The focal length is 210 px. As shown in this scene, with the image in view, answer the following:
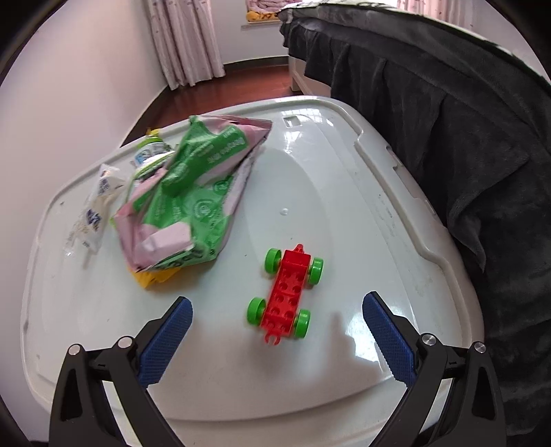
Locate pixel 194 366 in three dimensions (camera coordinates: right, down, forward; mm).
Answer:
(-62, 97, 129)

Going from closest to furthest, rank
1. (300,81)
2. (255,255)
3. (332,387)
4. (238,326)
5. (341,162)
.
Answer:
1. (332,387)
2. (238,326)
3. (255,255)
4. (341,162)
5. (300,81)

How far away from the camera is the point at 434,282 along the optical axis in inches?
5.66

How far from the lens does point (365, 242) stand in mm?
169

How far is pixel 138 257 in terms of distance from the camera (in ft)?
0.383

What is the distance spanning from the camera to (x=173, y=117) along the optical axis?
3.450 ft

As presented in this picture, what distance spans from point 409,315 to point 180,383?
187 mm

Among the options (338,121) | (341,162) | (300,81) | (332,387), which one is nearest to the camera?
(332,387)

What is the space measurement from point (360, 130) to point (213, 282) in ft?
0.827

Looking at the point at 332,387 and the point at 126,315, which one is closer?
the point at 332,387

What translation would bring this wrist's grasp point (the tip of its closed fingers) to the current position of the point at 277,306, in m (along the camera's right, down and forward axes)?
(-0.001, 0.009, 0.004)

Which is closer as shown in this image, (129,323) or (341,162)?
(129,323)

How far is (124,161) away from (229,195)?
23.9cm

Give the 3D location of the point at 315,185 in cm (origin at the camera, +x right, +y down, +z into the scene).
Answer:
(3.9, -5.2, 20.3)

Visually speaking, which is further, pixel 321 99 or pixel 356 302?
pixel 321 99

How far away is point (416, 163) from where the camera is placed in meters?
0.192

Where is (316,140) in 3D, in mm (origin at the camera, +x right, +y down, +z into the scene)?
(49, -120, 238)

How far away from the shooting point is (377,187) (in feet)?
0.649

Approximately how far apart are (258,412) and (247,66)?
200.0 centimetres

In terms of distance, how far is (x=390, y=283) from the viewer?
14.9 cm

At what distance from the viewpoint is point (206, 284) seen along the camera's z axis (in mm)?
161

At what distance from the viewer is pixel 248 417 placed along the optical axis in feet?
0.353

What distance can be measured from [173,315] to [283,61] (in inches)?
78.75

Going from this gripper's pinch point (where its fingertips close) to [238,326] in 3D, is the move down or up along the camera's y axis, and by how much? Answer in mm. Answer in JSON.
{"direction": "down", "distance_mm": 29}

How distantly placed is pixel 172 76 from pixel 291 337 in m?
1.896

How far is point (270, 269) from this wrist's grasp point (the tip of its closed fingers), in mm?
27

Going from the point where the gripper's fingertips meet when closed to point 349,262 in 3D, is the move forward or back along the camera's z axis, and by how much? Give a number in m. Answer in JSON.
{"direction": "forward", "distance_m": 0.033}
